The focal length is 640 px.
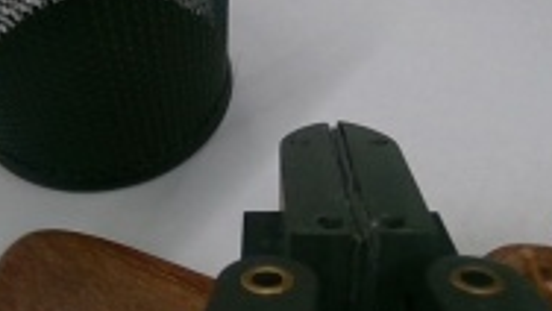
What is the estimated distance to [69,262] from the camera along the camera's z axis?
153 millimetres

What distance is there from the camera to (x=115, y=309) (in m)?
0.147

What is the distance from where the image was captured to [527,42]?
0.228 meters

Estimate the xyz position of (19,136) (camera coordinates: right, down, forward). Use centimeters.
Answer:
(-7.1, -0.5, 17.4)

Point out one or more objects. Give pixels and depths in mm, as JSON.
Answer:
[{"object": "handle", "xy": [86, 297], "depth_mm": 148}]

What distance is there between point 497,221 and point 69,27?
127mm

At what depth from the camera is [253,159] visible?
0.636 ft

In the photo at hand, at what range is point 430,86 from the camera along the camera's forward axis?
21.4cm

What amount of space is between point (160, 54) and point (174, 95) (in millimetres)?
18

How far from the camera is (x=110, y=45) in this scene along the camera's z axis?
0.148m

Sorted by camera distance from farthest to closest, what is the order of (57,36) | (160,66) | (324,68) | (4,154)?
1. (324,68)
2. (4,154)
3. (160,66)
4. (57,36)

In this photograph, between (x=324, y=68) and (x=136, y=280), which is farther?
(x=324, y=68)

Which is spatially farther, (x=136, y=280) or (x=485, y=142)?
(x=485, y=142)

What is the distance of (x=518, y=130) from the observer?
0.204m

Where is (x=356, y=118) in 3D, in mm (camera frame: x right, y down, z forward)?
(26, -12, 205)

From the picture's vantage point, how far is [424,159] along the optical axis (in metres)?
0.196

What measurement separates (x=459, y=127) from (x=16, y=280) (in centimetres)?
13.7

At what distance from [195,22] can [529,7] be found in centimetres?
14.2
